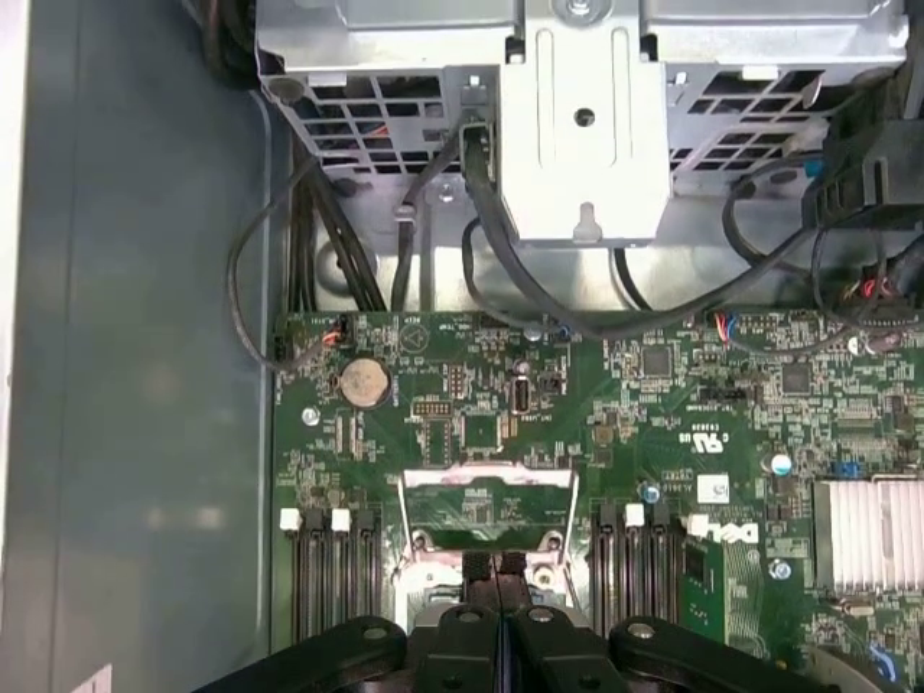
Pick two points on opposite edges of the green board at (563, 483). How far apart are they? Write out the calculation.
Actual size ≈ 22.5 cm
Edges: (275, 461), (812, 502)
Size in pixels = √((812 - 275)² + (502 - 461)²) = 539 px
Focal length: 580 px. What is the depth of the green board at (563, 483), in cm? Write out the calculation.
Distance from the camera = focal length · actual size / size in pixels = 580 · 22.5 / 539 = 24.2 cm
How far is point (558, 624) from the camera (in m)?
0.108
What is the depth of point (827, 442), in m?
0.236
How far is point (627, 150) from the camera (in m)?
0.164
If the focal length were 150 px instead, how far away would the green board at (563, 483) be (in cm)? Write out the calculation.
Distance from the camera = focal length · actual size / size in pixels = 150 · 22.5 / 539 = 6.3 cm
